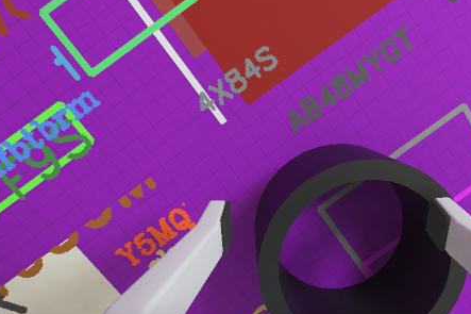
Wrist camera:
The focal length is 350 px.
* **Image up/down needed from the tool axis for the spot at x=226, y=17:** up
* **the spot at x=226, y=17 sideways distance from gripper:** left by 4.6cm
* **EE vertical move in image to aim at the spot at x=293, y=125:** up
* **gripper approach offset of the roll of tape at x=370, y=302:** 1.8cm
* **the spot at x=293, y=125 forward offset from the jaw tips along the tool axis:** 5.3cm
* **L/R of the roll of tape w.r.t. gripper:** right
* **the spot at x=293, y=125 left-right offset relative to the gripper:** left by 1.3cm
